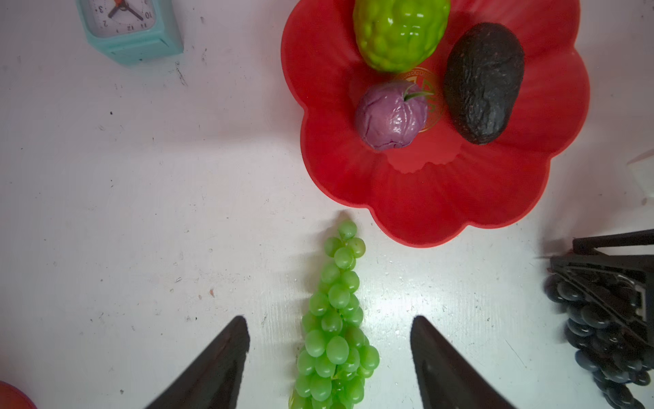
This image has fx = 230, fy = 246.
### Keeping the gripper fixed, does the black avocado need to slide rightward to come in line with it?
Nope.

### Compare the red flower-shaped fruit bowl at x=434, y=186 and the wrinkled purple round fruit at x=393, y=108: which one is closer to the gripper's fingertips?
The wrinkled purple round fruit.

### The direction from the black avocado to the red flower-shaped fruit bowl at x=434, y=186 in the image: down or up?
Down.

